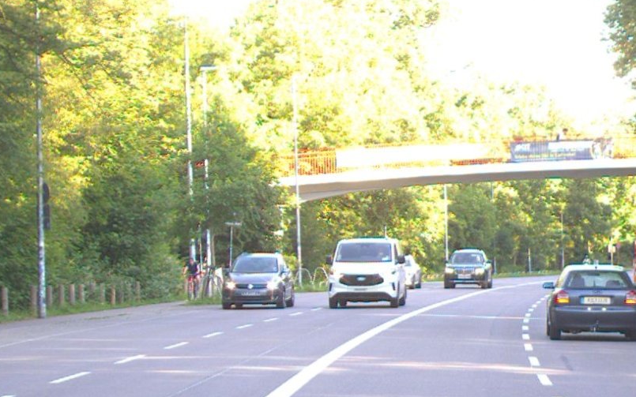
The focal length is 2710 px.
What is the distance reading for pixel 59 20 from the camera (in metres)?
66.8

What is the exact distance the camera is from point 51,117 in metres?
71.3

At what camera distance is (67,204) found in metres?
72.7

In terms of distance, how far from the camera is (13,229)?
70494 millimetres

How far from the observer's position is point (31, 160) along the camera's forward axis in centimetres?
7022

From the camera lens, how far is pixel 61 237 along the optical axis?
74.7 metres

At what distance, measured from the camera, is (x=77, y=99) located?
77.2 metres

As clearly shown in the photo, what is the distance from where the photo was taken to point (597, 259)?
48.8 metres
